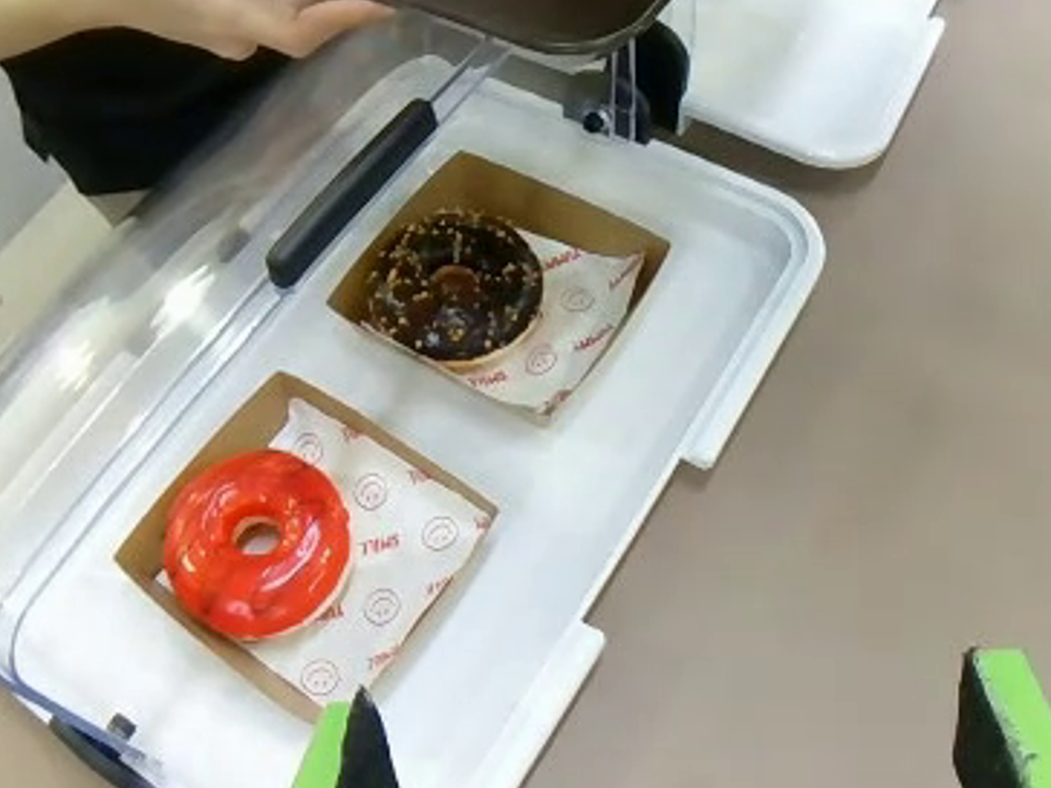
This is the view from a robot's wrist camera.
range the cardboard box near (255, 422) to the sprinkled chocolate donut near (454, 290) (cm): 13.5
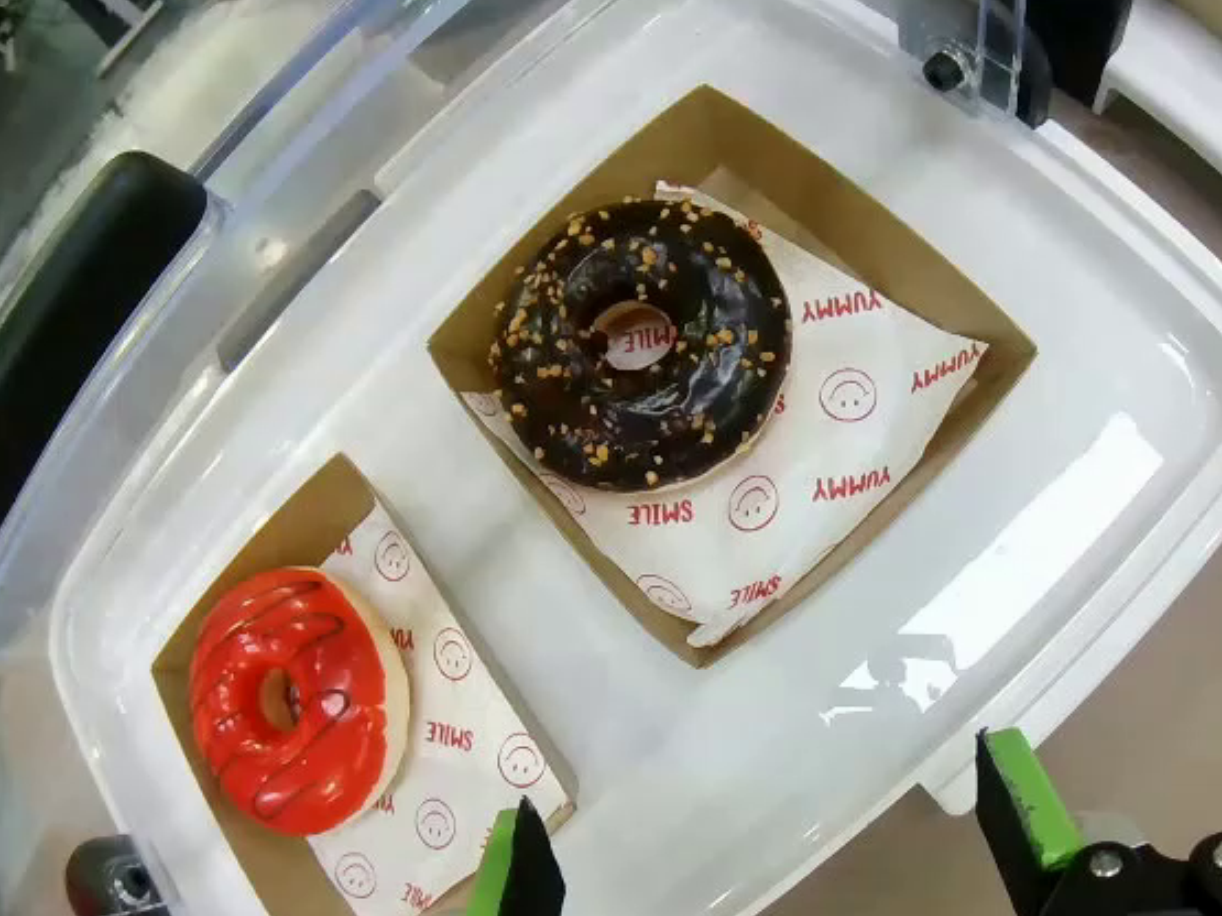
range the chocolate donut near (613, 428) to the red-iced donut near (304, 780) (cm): 13.9
